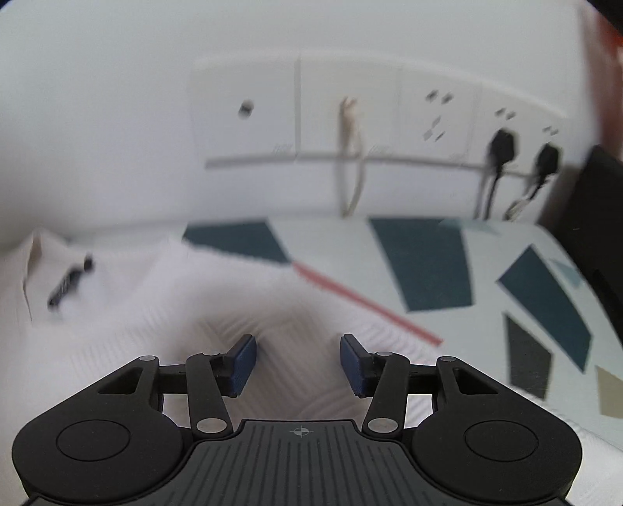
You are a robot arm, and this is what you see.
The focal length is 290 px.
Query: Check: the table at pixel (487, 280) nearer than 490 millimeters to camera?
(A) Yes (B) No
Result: (A) Yes
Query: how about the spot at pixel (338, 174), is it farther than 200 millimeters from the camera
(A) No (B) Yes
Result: (B) Yes
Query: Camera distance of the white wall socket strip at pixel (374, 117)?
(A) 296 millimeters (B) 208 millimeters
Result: (B) 208 millimeters
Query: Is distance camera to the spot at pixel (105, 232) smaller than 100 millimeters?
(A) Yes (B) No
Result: (B) No
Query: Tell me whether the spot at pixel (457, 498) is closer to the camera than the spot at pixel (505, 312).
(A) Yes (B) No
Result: (A) Yes
